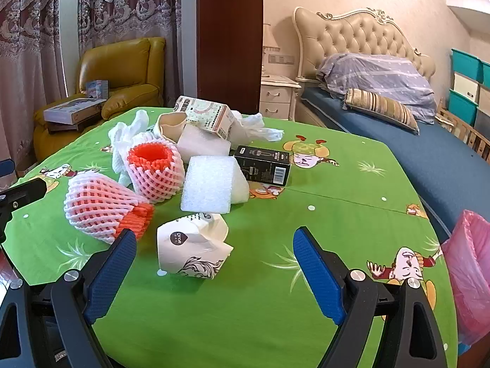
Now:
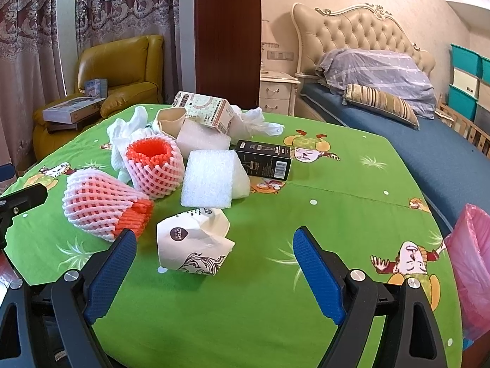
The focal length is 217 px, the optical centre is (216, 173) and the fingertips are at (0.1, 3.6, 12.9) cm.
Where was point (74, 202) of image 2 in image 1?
[75, 205]
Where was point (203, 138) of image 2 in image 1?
[203, 143]
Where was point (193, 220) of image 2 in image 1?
[193, 224]
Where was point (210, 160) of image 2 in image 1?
[209, 166]
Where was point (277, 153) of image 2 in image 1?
[276, 158]
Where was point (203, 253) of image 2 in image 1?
[202, 257]
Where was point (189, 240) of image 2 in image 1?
[188, 244]
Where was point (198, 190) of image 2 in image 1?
[197, 195]
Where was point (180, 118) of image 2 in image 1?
[181, 123]
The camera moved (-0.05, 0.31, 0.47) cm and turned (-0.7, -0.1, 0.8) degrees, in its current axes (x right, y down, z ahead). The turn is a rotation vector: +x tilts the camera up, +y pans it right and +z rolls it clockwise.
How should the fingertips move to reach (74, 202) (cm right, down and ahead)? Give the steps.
Same point in image 1: (75, 205)
Lens distortion: too large to triangulate
Depth: about 20.3 cm
Right of the camera: about -15.8 cm
Down from the camera: about 3.2 cm
From the fingertips = (right, down, depth) - fingertips = (-15.8, 3.2, 20.3) - (0.1, 3.6, 12.9) = (-15.9, -0.4, 7.4) cm
Between the fingers? no
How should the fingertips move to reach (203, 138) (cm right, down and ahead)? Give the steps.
Same point in image 1: (203, 143)
Lens distortion: small
Without the rotation = (203, 143) rotated by (0.7, 0.1, -0.8) degrees = (203, 140)
Parallax in y = 140 - 138 = 2 px, too small to triangulate
Depth: about 32.4 cm
Right of the camera = (x - centre x) * depth / focal length = (203 - 216) * 32.4 / 217 = -1.9 cm
Down from the camera = (y - centre y) * depth / focal length = (138 - 173) * 32.4 / 217 = -5.2 cm
From the fingertips = (right, down, depth) - fingertips = (-1.9, -5.2, 32.4) - (0.1, 3.6, 12.9) = (-2.0, -8.8, 19.5) cm
Between the fingers? no
